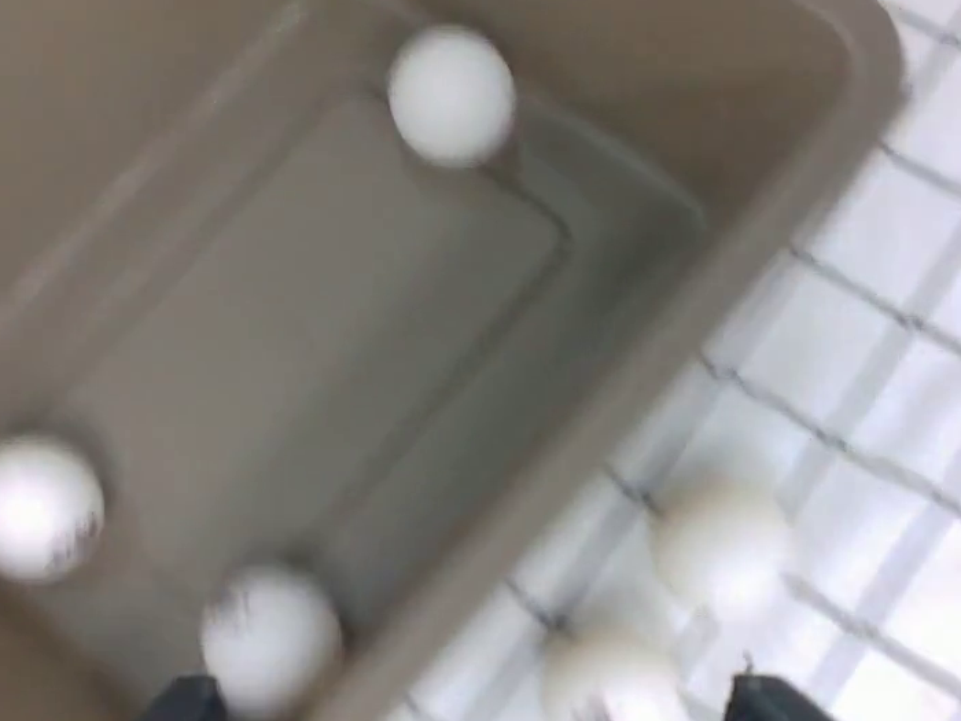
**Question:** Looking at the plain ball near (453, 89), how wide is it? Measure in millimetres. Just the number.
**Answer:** 40

